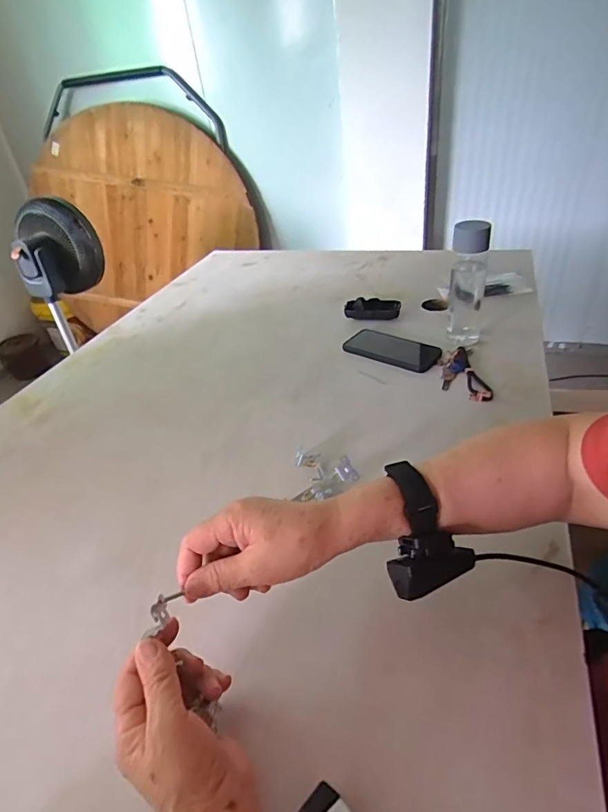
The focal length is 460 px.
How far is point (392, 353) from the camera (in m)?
0.83
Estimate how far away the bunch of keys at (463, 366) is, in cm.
74.7
